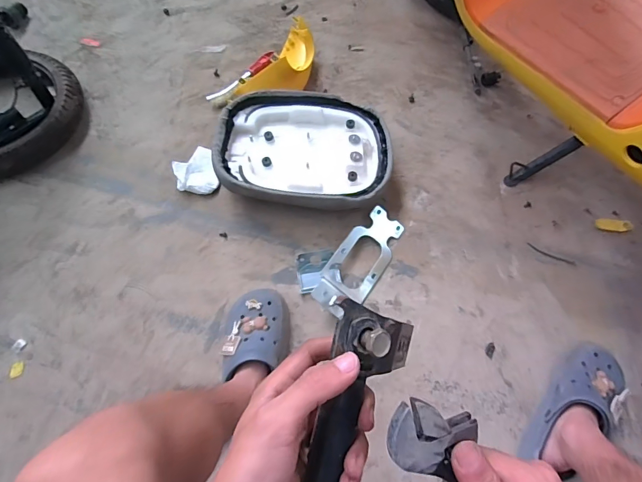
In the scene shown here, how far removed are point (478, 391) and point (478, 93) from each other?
0.74 meters

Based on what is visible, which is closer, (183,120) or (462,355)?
(462,355)

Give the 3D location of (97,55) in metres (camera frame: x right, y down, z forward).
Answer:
(-0.578, -0.480, 1.025)

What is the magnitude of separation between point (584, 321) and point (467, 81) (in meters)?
0.65

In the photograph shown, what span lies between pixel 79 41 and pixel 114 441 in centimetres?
113.2

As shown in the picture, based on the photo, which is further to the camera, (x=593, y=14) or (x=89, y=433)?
(x=593, y=14)

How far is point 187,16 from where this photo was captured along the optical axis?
43.62 inches

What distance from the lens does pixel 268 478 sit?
21.6 centimetres

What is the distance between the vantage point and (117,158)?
90.0 cm

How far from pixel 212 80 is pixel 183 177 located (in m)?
0.32

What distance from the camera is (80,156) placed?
2.935 ft

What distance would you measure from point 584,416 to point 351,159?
0.60 metres

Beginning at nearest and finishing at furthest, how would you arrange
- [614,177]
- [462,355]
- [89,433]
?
1. [89,433]
2. [462,355]
3. [614,177]

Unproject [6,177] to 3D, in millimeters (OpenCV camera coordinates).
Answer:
(-675, -137, 855)

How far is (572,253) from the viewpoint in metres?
0.84

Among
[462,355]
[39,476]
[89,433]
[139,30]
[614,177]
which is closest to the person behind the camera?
[39,476]

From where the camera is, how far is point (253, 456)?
0.22 m

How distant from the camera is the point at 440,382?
2.371 ft

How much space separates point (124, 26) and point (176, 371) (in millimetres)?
947

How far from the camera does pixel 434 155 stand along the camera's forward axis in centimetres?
94.8

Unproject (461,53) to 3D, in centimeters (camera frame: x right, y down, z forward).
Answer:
(39.2, -52.2, 108.5)

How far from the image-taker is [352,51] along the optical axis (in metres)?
1.07
